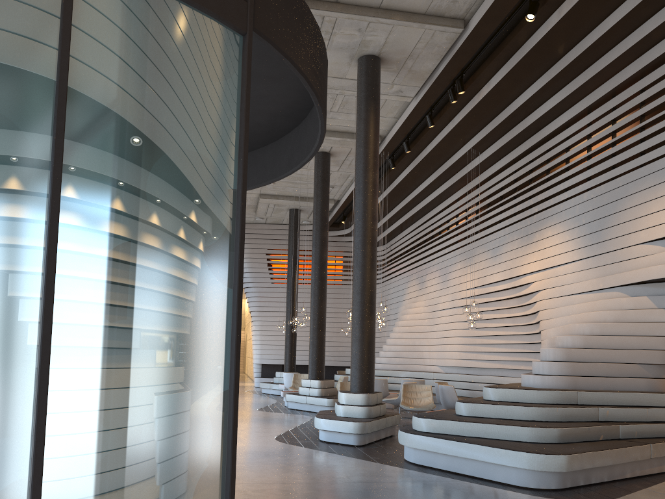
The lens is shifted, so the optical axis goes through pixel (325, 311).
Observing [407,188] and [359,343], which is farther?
[407,188]

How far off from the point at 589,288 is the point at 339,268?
13338 millimetres

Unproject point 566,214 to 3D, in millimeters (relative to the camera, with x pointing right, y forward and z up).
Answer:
(3982, 9469, 1610)

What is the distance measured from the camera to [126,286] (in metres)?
1.70

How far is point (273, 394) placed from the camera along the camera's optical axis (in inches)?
708

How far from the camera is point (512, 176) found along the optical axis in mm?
11487

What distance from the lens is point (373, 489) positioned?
542 centimetres

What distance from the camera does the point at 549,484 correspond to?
5.59m

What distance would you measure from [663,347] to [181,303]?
7303 millimetres

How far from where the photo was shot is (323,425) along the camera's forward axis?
827cm

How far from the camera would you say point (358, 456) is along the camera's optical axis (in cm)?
725

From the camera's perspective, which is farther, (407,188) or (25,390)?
(407,188)

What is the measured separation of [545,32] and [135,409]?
8.29 meters

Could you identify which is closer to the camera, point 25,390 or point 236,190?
point 25,390

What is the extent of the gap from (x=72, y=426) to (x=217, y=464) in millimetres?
507

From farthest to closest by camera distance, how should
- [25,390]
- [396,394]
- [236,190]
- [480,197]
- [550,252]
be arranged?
[396,394], [480,197], [550,252], [236,190], [25,390]

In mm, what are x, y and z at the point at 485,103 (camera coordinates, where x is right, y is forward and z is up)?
(2820, 10116, 3671)

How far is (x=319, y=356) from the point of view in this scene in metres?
13.0

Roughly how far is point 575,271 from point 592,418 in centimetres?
320

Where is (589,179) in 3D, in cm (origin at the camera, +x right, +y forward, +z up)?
(418, 906, 208)

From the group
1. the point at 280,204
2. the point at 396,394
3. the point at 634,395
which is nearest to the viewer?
the point at 634,395

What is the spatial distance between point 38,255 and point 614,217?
8436 mm

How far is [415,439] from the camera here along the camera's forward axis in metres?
6.67
